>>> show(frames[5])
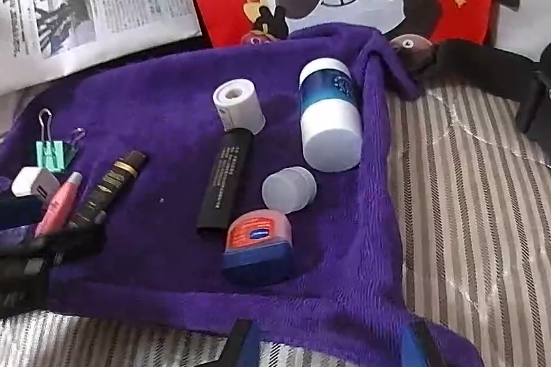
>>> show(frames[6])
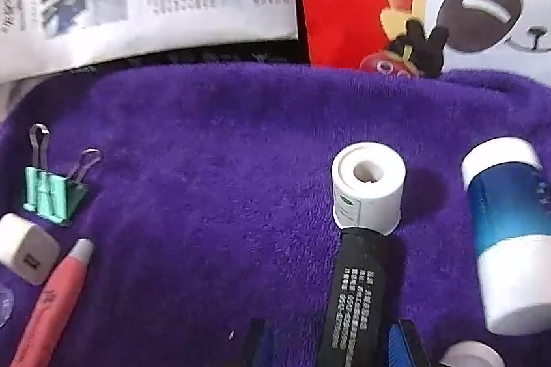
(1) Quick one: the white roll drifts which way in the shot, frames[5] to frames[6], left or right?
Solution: Right.
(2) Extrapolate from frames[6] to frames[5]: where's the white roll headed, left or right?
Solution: Left.
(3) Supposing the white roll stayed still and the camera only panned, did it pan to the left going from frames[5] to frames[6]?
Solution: Yes.
